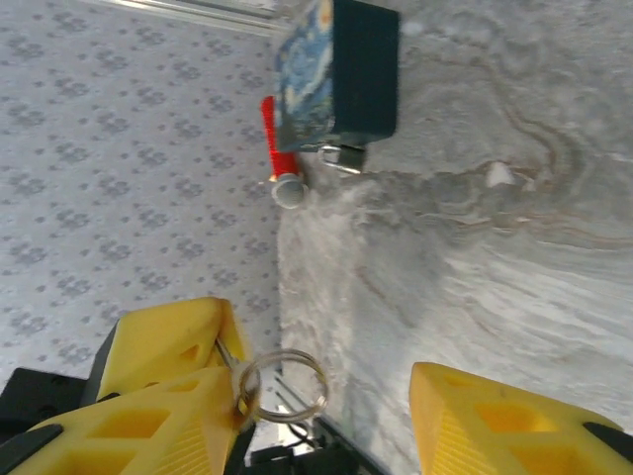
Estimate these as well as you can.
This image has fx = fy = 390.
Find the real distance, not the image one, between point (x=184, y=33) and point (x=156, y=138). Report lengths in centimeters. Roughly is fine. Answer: 22 cm
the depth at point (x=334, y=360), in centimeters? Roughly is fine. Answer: 53 cm
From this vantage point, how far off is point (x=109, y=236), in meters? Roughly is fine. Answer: 0.68 m
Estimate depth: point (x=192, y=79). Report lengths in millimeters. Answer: 755 mm
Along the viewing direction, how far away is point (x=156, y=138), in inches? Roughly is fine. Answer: 29 in
